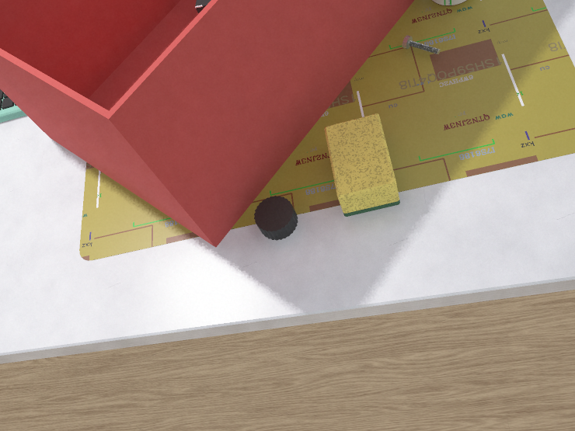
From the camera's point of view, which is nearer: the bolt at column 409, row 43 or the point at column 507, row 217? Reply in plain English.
Weighing the bolt at column 409, row 43 against the point at column 507, row 217 for camera distance, the nearer is the point at column 507, row 217.
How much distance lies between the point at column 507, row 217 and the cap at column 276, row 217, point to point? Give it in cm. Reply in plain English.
The estimated distance from the cap at column 276, row 217 to the point at column 507, row 217 is 21.8cm.
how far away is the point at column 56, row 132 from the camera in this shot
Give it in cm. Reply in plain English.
The point at column 56, row 132 sits 67.3cm from the camera.
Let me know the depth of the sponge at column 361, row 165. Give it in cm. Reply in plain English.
The picture puts the sponge at column 361, row 165 at a depth of 57.0cm.
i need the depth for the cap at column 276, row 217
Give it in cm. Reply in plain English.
Along the camera's viewing axis, the cap at column 276, row 217 is 59.1cm out.
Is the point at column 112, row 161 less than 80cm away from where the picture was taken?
yes
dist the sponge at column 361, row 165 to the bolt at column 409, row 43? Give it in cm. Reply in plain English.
The actual distance between the sponge at column 361, row 165 and the bolt at column 409, row 43 is close to 18.8cm.
